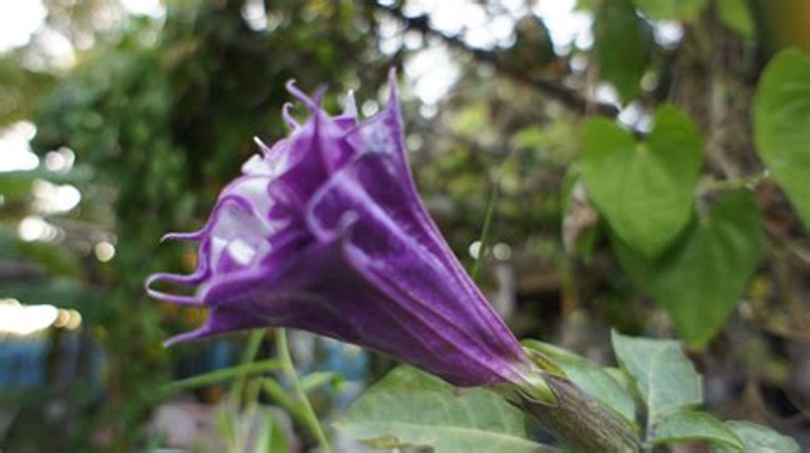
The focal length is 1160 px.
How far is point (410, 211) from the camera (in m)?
0.346
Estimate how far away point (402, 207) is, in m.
0.343
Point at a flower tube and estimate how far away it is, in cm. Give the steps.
Pixel: (342, 253)
Opposite edges: (226, 188), (530, 366)
Apparent span = √((530 − 226)² + (366 − 188)²) = 352 px
Physical span ≈ 10.2 cm
Distance = focal length × physical span ÷ apparent span = 1160 × 10.2 ÷ 352 = 33.6 cm
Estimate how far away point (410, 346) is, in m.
0.355
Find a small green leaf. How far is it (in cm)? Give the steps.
Pixel: (434, 417)
Opposite edges: (351, 407), (540, 445)
Apparent span = √((540 − 351)² + (445 − 407)²) = 193 px
Physical span ≈ 6.9 cm
Distance = focal length × physical span ÷ apparent span = 1160 × 6.9 ÷ 193 = 41.5 cm
